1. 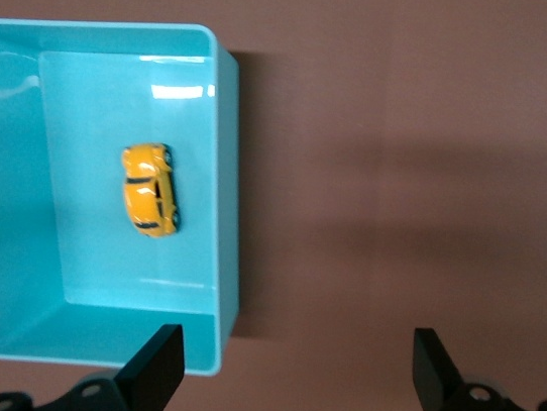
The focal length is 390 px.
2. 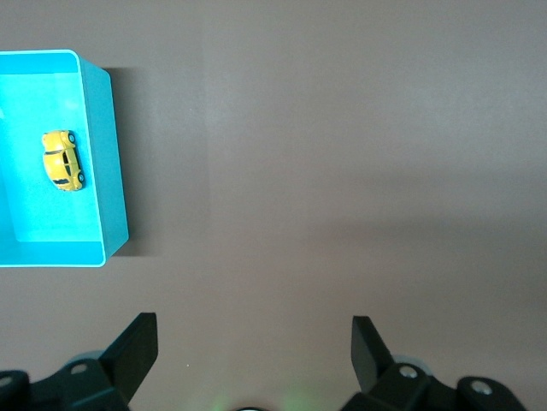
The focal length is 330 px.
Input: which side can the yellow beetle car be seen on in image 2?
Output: left
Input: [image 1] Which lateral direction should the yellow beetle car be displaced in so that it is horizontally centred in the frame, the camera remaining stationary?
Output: right
